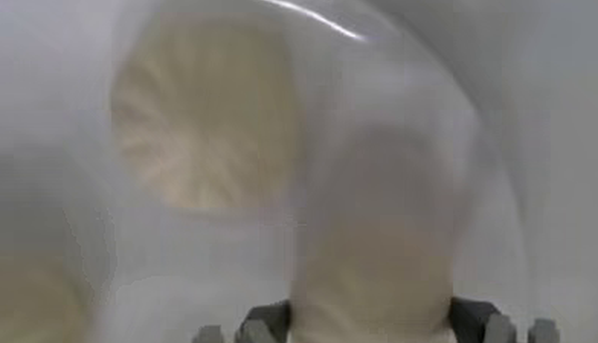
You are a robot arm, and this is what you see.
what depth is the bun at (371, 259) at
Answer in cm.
22.4 centimetres
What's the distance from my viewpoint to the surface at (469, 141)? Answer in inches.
9.3 inches
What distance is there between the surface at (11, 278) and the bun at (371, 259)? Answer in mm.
157 millimetres
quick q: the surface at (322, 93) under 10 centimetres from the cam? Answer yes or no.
no
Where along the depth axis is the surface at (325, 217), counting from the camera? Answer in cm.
25.1 centimetres
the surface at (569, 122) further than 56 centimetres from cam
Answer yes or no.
no
